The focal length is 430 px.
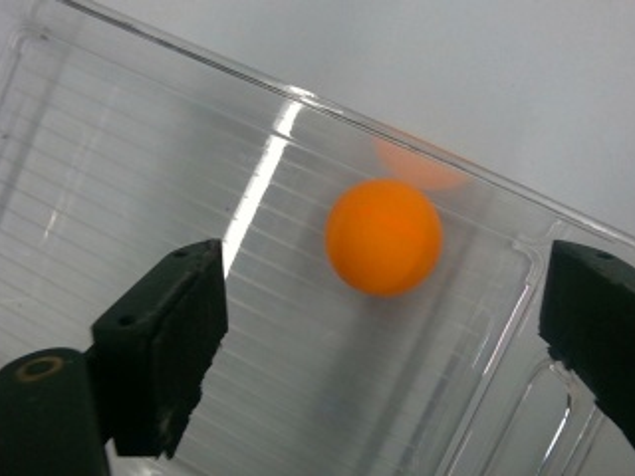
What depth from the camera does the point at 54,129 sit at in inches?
7.91

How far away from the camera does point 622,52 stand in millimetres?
152

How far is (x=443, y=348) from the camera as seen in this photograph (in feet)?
0.55

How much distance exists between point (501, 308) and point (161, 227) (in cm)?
14.5

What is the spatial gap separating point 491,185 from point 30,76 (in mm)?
209

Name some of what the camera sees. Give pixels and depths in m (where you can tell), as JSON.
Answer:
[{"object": "orange ball", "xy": [383, 237], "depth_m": 0.131}, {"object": "clear plastic tray", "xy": [76, 199]}]

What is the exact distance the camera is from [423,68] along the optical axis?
0.17 metres

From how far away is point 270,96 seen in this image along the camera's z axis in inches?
7.10

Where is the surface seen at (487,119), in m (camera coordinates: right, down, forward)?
(0.066, -0.046, 0.163)

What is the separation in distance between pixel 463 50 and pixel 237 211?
11.2 cm

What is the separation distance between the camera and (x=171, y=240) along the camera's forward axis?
19.0cm

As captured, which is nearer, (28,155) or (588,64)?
(588,64)

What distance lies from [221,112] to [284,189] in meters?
0.04

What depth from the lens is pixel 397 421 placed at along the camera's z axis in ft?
0.56

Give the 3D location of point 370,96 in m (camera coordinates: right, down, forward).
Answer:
(0.021, -0.057, 0.172)

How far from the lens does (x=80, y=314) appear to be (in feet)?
0.65

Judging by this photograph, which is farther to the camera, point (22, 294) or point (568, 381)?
point (22, 294)
